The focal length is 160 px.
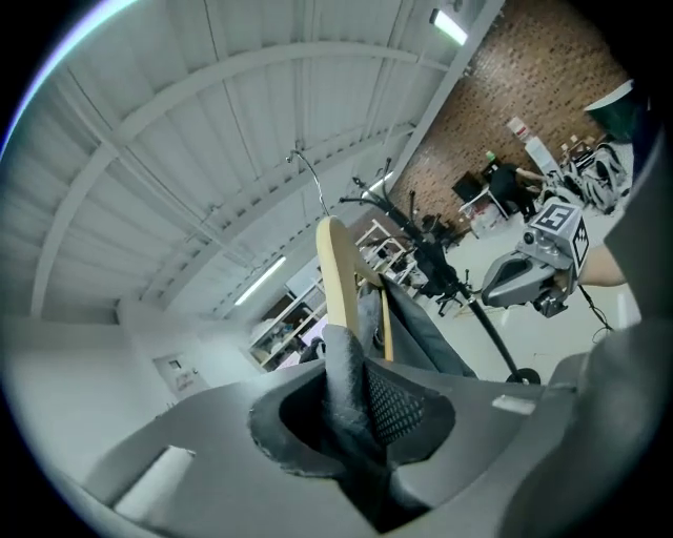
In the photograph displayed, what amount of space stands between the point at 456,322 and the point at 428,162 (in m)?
3.379

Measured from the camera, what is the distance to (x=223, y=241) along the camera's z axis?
155.8cm

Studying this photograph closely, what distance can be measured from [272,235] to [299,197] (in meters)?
0.790

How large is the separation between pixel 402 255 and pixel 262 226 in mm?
2841

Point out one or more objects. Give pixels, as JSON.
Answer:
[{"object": "fabric", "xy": [344, 368]}, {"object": "hanger", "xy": [337, 275]}]

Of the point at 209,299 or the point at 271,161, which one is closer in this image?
the point at 271,161

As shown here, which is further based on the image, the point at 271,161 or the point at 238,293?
the point at 238,293

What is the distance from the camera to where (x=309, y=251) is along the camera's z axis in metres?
3.702

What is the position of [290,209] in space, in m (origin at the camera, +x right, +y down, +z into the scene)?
(-0.770, -0.971, 2.346)

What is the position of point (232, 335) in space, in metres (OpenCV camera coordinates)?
(-2.105, 1.275, 2.665)

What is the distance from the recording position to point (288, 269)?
11.433 ft

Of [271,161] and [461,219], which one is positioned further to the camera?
[461,219]

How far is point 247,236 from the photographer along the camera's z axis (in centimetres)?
202.8

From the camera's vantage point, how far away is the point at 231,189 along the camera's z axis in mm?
1283

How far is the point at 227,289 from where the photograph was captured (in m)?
2.556

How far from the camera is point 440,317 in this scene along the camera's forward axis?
2.149 m

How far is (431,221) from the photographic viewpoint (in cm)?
384.4

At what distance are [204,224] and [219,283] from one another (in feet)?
4.176
